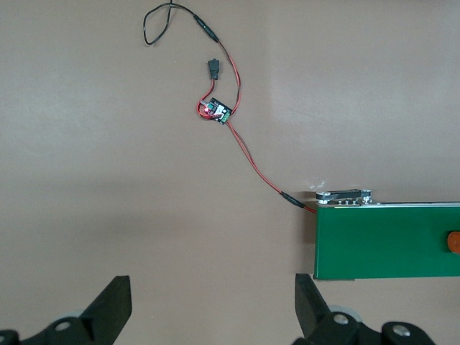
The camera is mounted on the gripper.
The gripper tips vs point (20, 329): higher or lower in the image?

The gripper tips are higher in the image.

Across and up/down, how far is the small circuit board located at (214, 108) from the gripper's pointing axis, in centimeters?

It's 2.6 centimeters to the left and 16.3 centimeters up in the gripper's frame.

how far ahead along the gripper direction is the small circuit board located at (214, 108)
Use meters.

0.416 meters from the fingertips.

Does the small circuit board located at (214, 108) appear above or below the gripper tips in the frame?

In the frame, the small circuit board located at (214, 108) is above the gripper tips.

